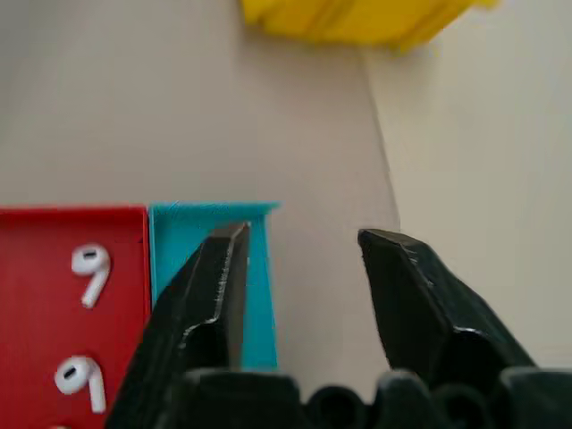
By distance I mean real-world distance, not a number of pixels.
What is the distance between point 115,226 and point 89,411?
8.9 centimetres

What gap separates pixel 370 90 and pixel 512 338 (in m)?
0.26

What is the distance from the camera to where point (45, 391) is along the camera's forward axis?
0.16 meters

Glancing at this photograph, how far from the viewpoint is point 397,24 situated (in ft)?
0.80

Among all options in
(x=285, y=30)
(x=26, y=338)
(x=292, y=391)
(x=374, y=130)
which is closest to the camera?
(x=292, y=391)

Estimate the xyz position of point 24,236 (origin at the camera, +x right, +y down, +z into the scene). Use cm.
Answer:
(-12.5, 1.1, 16.9)

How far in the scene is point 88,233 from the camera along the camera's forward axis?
0.18 metres

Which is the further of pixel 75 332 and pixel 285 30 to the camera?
pixel 285 30

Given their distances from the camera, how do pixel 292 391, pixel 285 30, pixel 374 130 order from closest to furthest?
pixel 292 391
pixel 285 30
pixel 374 130

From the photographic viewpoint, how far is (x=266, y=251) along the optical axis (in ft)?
0.67

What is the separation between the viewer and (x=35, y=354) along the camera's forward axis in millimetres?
163

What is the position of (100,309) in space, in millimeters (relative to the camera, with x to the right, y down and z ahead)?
(-91, 48, 176)

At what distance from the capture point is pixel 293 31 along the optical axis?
229 millimetres

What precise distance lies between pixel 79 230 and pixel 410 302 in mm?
168

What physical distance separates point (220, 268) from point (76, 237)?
140mm

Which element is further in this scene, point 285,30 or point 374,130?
point 374,130

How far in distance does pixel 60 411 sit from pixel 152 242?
0.286 ft

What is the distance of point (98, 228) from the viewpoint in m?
0.18

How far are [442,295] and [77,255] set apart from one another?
169 millimetres

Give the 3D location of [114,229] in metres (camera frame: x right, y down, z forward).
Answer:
(-0.087, 0.008, 0.184)

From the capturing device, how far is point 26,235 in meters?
0.17

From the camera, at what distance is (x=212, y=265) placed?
0.233 feet

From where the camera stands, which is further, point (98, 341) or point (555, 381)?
point (98, 341)
